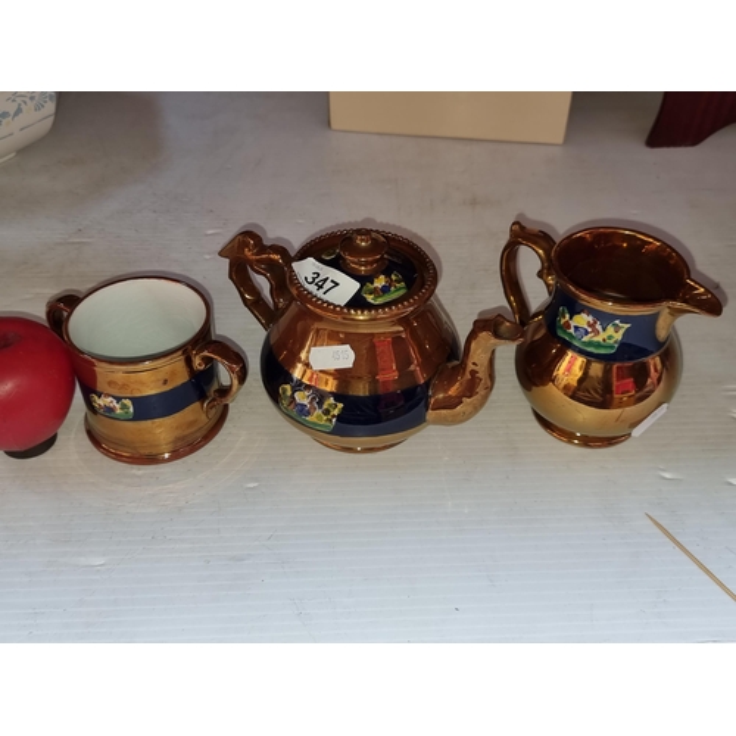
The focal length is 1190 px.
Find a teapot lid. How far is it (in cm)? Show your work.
Location: (362, 274)
Endpoints: (289, 273), (436, 276)
Size in pixels = sqrt((436 - 289)^2 + (276 - 273)^2) = 147 px
Actual size: about 9.2 cm
Depth = focal length * actual size / size in pixels = 1190 * 9.2 / 147 = 74.5 cm
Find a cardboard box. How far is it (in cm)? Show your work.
Location: (454, 115)
Endpoints: (330, 109), (565, 118)
Size in pixels = sqrt((565 - 330)^2 + (118 - 109)^2) = 235 px
Actual size: about 23.2 cm
Depth = focal length * actual size / size in pixels = 1190 * 23.2 / 235 = 117.5 cm
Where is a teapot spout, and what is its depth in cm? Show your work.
Location: (470, 373)
Endpoints: (437, 423), (505, 318)
Size in pixels = sqrt((505 - 437)^2 + (423 - 318)^2) = 125 px
Actual size: about 7.9 cm
Depth = focal length * actual size / size in pixels = 1190 * 7.9 / 125 = 75.2 cm
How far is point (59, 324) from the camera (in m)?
0.812
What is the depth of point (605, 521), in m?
0.785
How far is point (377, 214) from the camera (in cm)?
107.0
